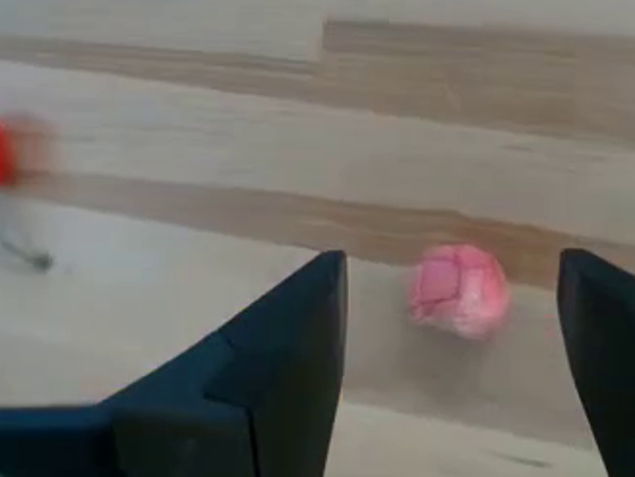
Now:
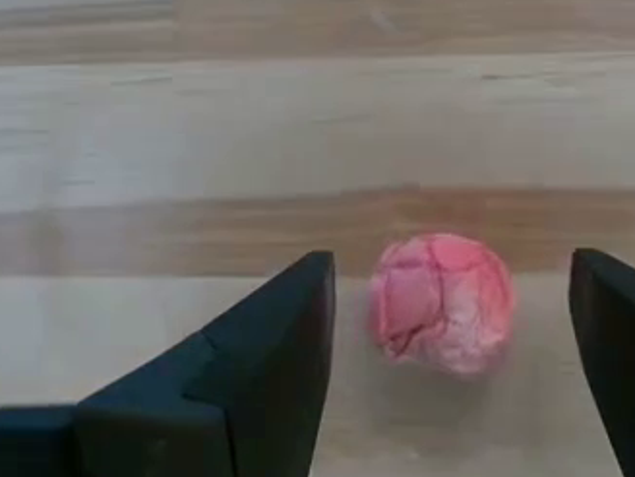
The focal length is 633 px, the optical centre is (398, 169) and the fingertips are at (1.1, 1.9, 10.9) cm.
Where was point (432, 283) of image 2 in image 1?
[454, 273]
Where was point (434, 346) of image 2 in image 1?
[448, 313]
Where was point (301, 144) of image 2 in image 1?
[384, 171]
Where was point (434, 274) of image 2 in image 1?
[456, 268]
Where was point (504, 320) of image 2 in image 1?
[498, 305]
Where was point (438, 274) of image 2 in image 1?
[459, 268]
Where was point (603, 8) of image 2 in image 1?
[604, 116]
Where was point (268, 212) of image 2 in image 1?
[354, 211]
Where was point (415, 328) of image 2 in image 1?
[438, 300]
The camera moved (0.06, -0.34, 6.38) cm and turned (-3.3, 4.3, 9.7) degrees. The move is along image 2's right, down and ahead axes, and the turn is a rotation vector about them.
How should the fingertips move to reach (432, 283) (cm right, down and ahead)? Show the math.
In image 1: (454, 273)
Lens distortion: small
With the camera's turn undone = (454, 273) rotated by (3.3, -4.3, -9.7) degrees = (420, 229)
Parallax in y = 229 - 283 = -54 px
Pixels from centre = 229 - 169 = 60 px
Depth = (focal length * move down - pixels from centre * move ahead) / parallax = (633 * (-0.34) - 60 * 6.38) / (-54) = (-215.22 - 382.8) / (-54) = -598.02 / (-54) = 11.1 cm
Right of the camera = (x - centre x) * depth / focal length = (432 - 398) * 11.1 / 633 = 0.6 cm
Down from the camera = (y - centre y) * depth / focal length = (283 - 169) * 11.1 / 633 = 2.0 cm
Offset = (right, down, depth) - fingertips = (0.6, 2.0, 11.1) - (1.1, 1.9, 10.9) = (-0.5, 0.1, 0.2) cm
Between the fingers? yes
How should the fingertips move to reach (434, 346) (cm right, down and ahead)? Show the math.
In image 1: (448, 313)
Lens distortion: small
With the camera's turn undone = (448, 313) rotated by (3.3, -4.3, -9.7) degrees = (420, 268)
Parallax in y = 268 - 346 = -78 px
Pixels from centre = 268 - 169 = 99 px
Depth = (focal length * move down - pixels from centre * move ahead) / parallax = (633 * (-0.34) - 99 * 6.38) / (-78) = (-215.22 - 631.62) / (-78) = -846.84 / (-78) = 10.9 cm
Right of the camera = (x - centre x) * depth / focal length = (434 - 398) * 10.9 / 633 = 0.6 cm
Down from the camera = (y - centre y) * depth / focal length = (346 - 169) * 10.9 / 633 = 3.0 cm
Offset = (right, down, depth) - fingertips = (0.6, 3.0, 10.9) - (1.1, 1.9, 10.9) = (-0.5, 1.1, 0.0) cm
Between the fingers? maybe
